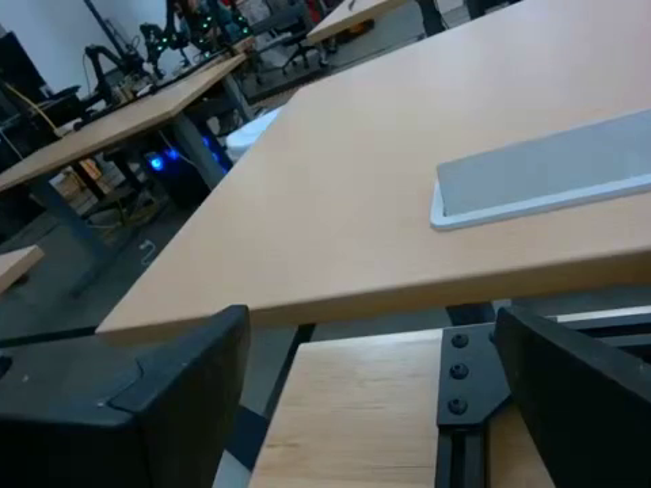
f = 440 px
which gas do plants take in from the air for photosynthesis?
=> carbon dioxide
I'd like the distance from the camera to the spot at (75, 372). Report lengths in centimeters. Answer in JSON.
=> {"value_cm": 158.5}
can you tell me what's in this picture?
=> a tilted view past two black gripper jaws shows a light wood tabletop with a flat grey and white object on it, and a cluttered workbench with black equipment in the background.
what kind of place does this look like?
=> a workshop or robotics lab
Find the distance between the spot at (600, 400) and the camera. Report lengths in centimeters. Answer in JSON.
=> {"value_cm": 6.9}
So is the spot seen at (560, 171) further from the camera than 40 cm, would you say? Answer in JSON.
=> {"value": false}
Distance of the spot at (167, 53) from the lens, in centimeters? Answer in JSON.
=> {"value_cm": 268.5}
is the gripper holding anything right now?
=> no, the black jaws are open with nothing between them.
